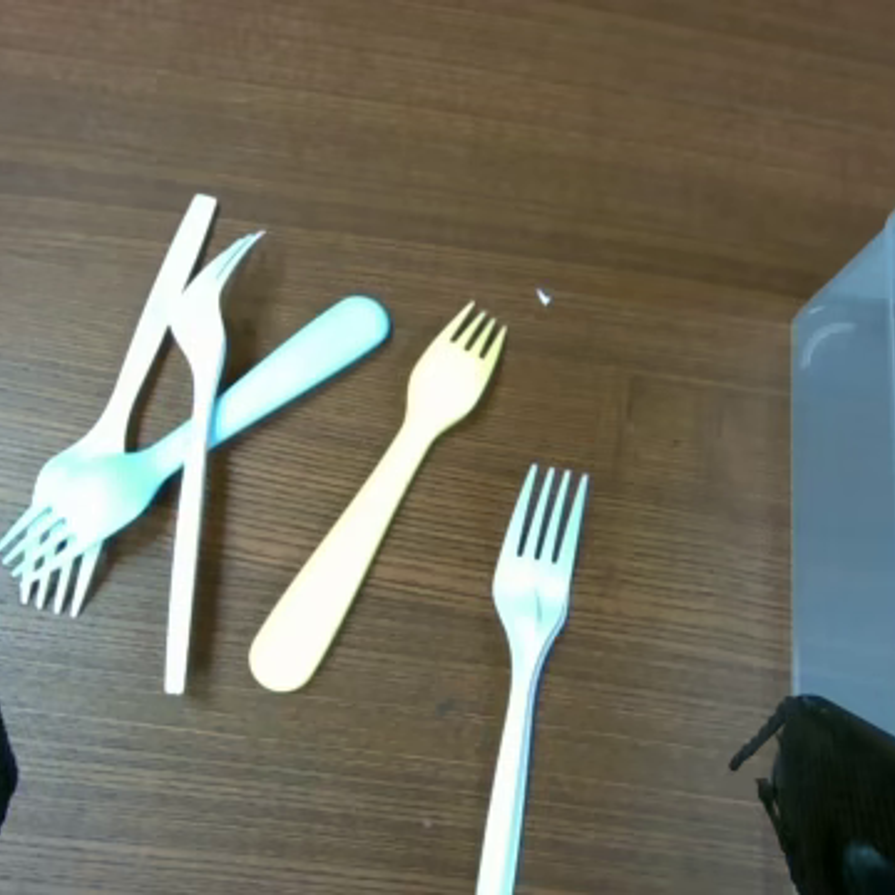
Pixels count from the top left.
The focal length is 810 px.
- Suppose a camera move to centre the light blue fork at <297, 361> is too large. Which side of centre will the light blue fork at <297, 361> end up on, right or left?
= right
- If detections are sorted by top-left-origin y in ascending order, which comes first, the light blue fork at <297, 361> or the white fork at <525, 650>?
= the light blue fork
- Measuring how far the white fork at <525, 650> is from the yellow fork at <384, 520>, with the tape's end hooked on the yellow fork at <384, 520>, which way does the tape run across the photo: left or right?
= right
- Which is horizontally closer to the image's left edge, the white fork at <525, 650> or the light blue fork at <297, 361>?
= the light blue fork
